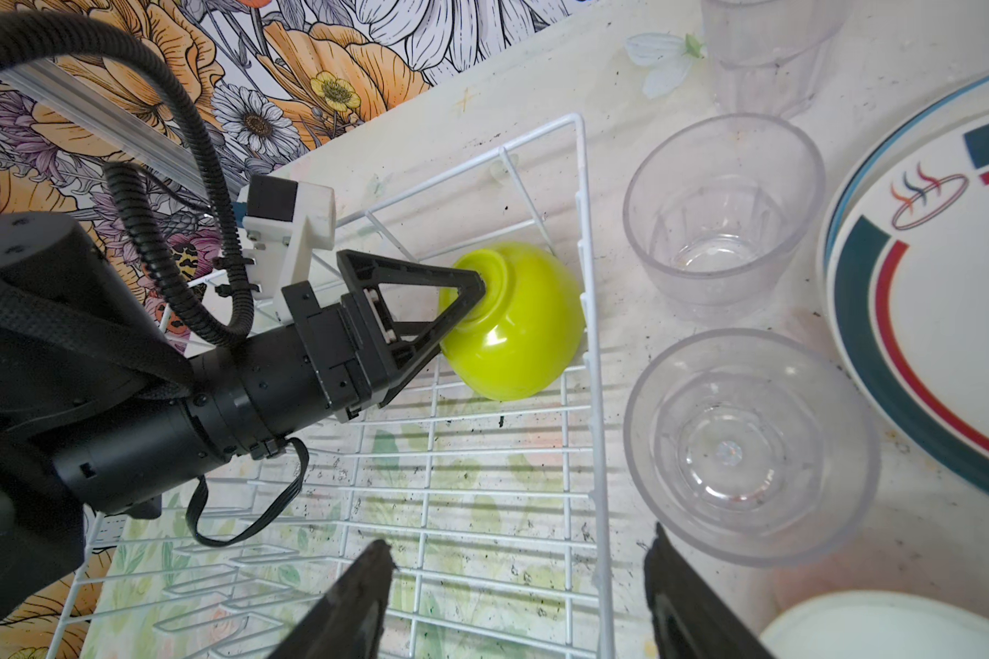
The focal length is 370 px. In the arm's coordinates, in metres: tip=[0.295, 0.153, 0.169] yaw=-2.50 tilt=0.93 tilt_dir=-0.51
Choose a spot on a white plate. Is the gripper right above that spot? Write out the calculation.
White plate: pixel (943, 341)
Going straight down, the gripper lands at: (637, 522)
Offset right in the picture ≈ 0.146 m
Offset up in the picture ≈ 0.073 m
Picture right, in the arm's axes = (cos(yaw), sin(yaw)) = (cos(-2.50), sin(-2.50)) = (-0.801, -0.598)
Picture up, in the arm's axes = (-sin(yaw), cos(yaw)) = (0.598, -0.801)
Move = offset right · picture right + offset up · picture up = 0.146 · (-0.801, -0.598) + 0.073 · (0.598, -0.801) = (-0.073, -0.146) m
Target = tip + move = (0.295, 0.153) + (-0.073, -0.146) = (0.222, 0.007) m
Length of the move = √((-0.073)² + (-0.146)²) = 0.163 m
Lined up (within 0.02 m)? 0.163 ≥ 0.02, so no
